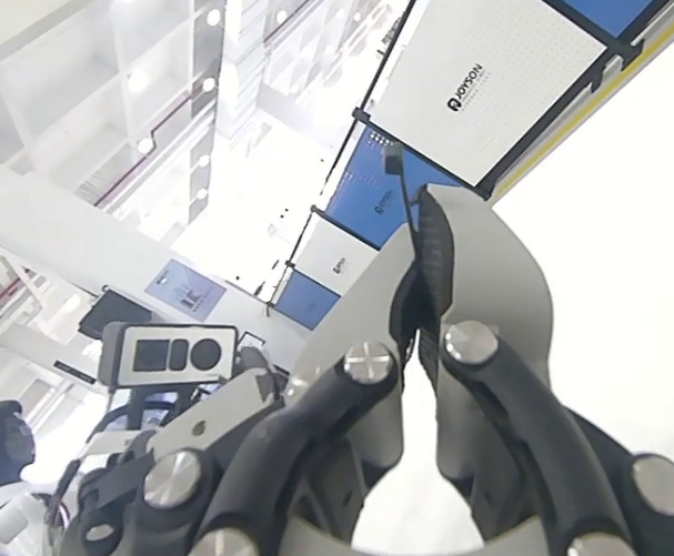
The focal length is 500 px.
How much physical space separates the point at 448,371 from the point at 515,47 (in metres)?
2.248

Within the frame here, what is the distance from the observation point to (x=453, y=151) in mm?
2516

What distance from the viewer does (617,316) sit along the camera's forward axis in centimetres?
26.7

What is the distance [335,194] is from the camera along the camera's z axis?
3118mm

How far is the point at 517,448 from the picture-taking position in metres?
0.072

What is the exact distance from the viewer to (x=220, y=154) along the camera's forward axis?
5892mm

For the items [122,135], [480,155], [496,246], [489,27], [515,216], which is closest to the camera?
[496,246]

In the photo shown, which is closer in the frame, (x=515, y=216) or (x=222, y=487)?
(x=222, y=487)

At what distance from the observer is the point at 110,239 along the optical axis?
407.9 cm

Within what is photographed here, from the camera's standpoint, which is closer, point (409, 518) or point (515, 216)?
point (409, 518)

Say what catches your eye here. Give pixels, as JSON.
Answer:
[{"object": "zip tie", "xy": [400, 186]}]

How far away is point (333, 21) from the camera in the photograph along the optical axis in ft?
18.325

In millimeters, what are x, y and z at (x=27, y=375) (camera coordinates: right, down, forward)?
(-2642, 814, 5426)

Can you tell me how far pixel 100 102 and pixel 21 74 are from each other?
0.706 m

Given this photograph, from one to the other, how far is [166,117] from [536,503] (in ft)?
19.558

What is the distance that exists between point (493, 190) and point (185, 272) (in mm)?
2509

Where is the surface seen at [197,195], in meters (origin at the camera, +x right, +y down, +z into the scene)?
(-1.441, -0.946, 5.901)

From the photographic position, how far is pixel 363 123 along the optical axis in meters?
2.631
